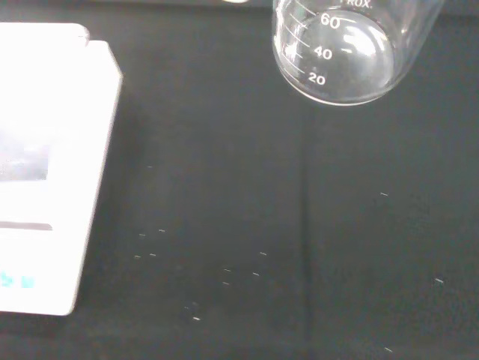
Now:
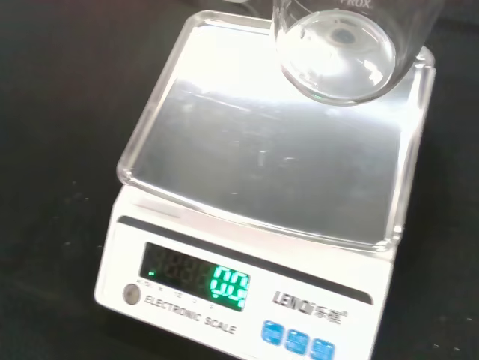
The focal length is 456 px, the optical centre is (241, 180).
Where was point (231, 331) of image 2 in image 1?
out of view
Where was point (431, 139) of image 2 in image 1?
[125, 105]
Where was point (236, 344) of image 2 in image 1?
out of view
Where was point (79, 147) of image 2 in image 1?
out of view
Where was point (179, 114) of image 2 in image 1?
out of view
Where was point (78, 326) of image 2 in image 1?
out of view
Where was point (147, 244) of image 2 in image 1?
out of view
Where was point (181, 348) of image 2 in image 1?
out of view
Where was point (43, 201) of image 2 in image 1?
out of view
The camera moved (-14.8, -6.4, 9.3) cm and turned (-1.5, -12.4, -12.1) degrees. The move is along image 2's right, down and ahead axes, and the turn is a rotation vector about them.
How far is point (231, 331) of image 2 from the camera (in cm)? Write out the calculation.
Same point in image 1: out of view, so can't triangulate
Depth by eye ≈ 29.8 cm
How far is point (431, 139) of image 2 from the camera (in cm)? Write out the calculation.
Same point in image 1: (125, 105)
Lens distortion: small
Without the rotation = (125, 105) rotated by (1.5, 12.4, 12.1) degrees = (244, 83)
Disparity in x = 244 - 431 = -187 px
Pixels from centre = 244 - 241 = 3 px
Depth = (focal length * move right - pixels from centre * move ahead) / disparity = (456 * (-14.8) - 3 * 9.3) / (-187) = (-6748.8 - 27.9) / (-187) = -6776.7 / (-187) = 36.2 cm
